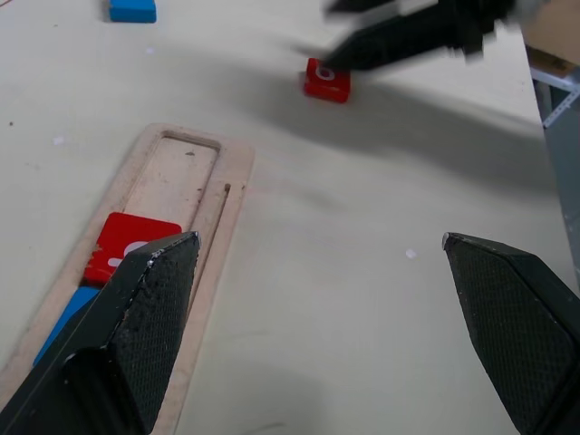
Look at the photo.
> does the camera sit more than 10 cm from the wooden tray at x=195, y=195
Yes
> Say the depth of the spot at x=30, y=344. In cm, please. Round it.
Approximately 12 cm
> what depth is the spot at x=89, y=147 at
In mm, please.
Approximately 180 mm
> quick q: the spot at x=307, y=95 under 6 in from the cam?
No
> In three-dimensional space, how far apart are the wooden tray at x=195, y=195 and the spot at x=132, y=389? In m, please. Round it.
Approximately 0.12 m
